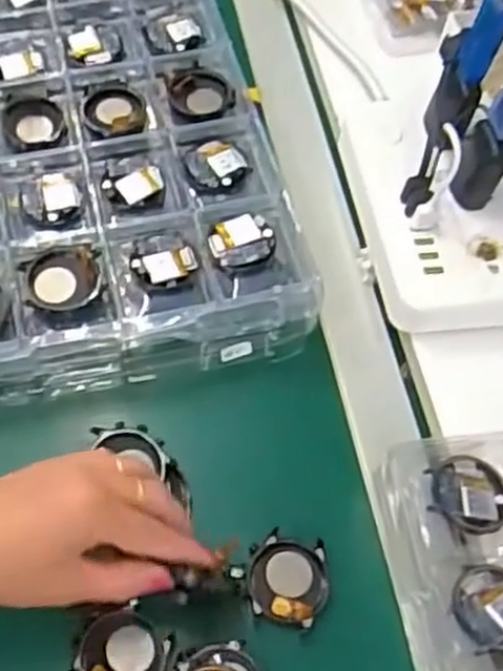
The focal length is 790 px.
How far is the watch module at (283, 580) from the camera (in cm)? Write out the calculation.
Endpoints: (276, 528), (277, 624)
Physical size ≈ 5.2 cm
Apparent size = √((277 - 276)² + (624 - 528)²) = 96 px
Depth = focal length · physical size / apparent size = 790 · 5.2 / 96 = 42.8 cm
